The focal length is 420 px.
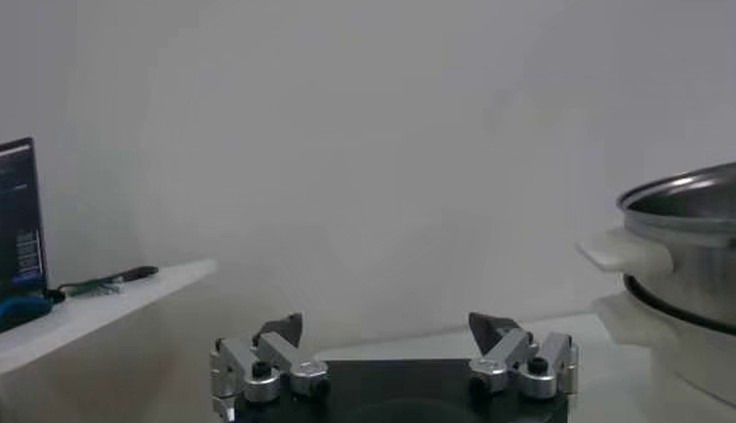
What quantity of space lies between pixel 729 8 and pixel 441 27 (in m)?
0.385

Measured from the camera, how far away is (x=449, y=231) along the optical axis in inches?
26.84

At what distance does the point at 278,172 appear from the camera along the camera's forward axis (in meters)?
0.720

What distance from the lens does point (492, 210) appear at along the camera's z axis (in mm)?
665

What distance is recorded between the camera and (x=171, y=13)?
71.8 cm

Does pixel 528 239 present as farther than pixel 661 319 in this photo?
Yes

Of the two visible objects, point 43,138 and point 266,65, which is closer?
point 266,65

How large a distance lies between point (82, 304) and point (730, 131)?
90.4 centimetres

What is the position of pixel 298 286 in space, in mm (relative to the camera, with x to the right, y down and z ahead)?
(-125, 135, 743)

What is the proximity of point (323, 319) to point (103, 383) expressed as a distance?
0.522m

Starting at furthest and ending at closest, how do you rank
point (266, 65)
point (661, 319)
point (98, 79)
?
1. point (98, 79)
2. point (266, 65)
3. point (661, 319)

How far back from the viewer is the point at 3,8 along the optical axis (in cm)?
77.5

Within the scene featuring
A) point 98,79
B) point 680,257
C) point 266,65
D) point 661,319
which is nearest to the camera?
point 680,257

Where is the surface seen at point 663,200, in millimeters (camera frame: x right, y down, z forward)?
(287, -10, 403)

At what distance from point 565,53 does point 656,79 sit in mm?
132

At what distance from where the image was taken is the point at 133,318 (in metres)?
0.820

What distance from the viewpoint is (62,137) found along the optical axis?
787 millimetres

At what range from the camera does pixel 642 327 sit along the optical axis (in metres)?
0.309

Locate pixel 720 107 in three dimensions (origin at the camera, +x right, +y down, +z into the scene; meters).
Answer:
(0.498, -0.147, 0.590)

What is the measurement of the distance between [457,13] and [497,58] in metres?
0.091

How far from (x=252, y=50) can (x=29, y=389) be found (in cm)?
89.3

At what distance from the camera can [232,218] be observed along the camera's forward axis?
747 millimetres
